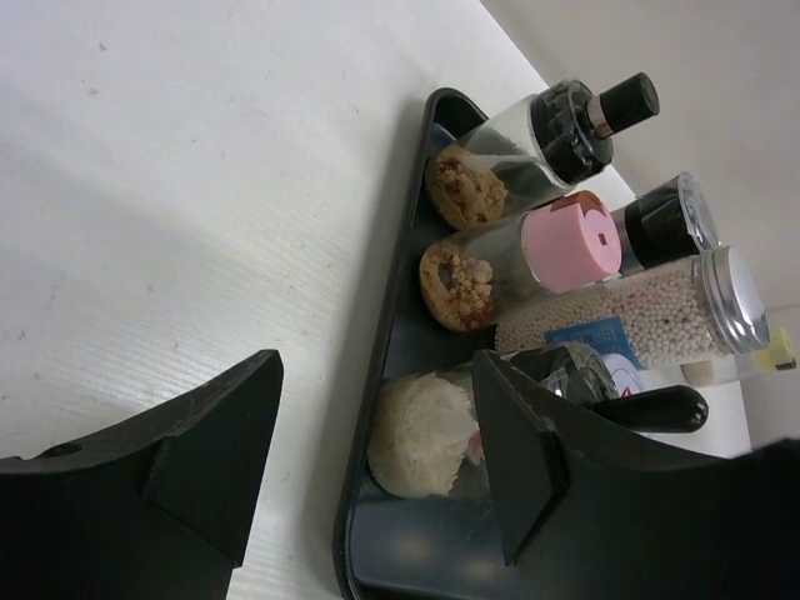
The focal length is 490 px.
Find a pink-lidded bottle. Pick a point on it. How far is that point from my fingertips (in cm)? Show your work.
Where the fingertips would meet: pixel (375, 361), depth ≈ 14.9 cm
Pink-lidded bottle: pixel (484, 271), depth ≈ 27.7 cm
Forward = object depth − fingertip depth = 27.7 − 14.9 = 12.8 cm
Right of the fingertips ≈ 5.8 cm
Down from the fingertips ≈ -3.6 cm
Distance = √(forward² + right² + down²) = √(12.8² + 5.8² + (-3.6)²) = 14.5 cm
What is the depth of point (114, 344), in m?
0.183
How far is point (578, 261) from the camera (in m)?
0.242
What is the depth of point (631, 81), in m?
0.255
